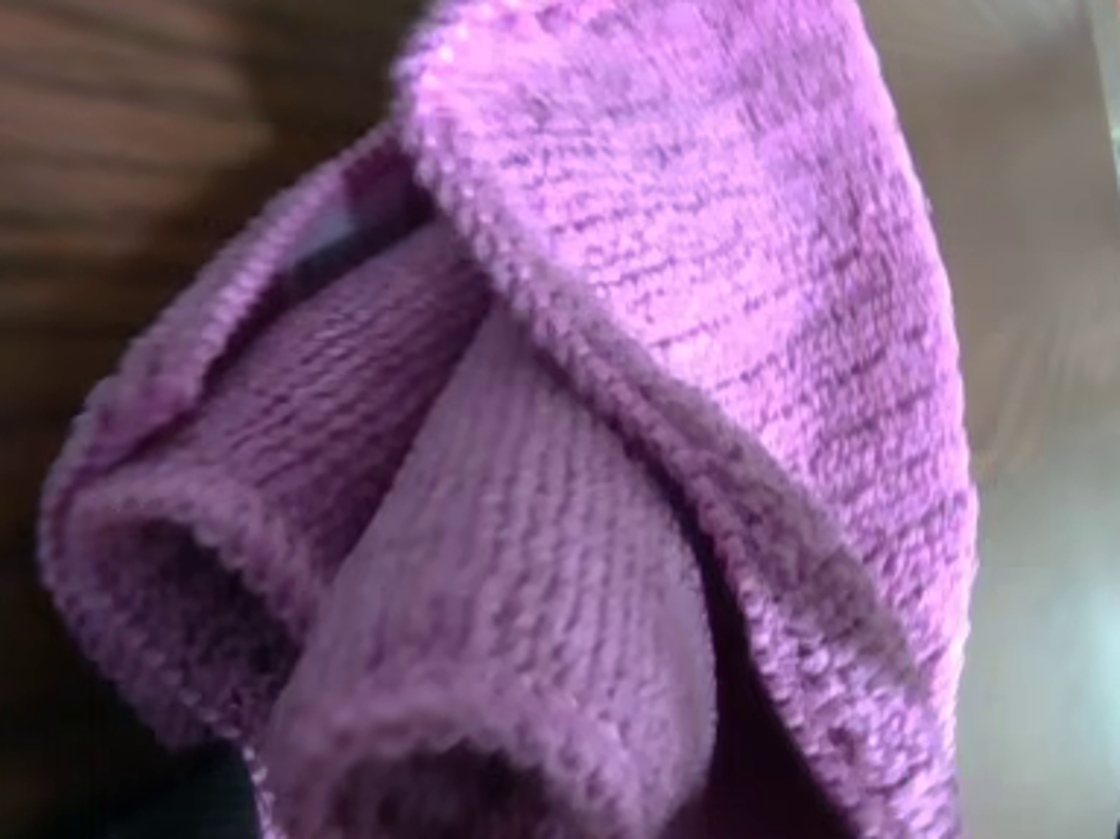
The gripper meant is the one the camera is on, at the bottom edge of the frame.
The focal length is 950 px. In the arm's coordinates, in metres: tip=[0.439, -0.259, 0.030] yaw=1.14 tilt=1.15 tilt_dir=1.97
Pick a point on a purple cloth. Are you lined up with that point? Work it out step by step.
Purple cloth: at (510, 521)
Where the gripper would land if lowered straight down: (668, 799)
Error right in the picture ~ -0.033 m
Error up in the picture ~ 0.021 m
Picture right, in the arm's axes = (cos(yaw), sin(yaw)) = (cos(1.14), sin(1.14)) = (0.418, 0.909)
Picture up, in the arm's axes = (-sin(yaw), cos(yaw)) = (-0.909, 0.418)
Move = error right * picture right + error up * picture up = -0.033 * (0.418, 0.909) + 0.021 * (-0.909, 0.418) = (-0.033, -0.021) m
New position = tip + move = (0.439, -0.259) + (-0.033, -0.021) = (0.406, -0.280) m
Distance to move = sqrt((-0.033)**2 + (-0.021)**2) = 0.039 m
Lined up (within 0.02 m)? 0.039 >= 0.02, so no
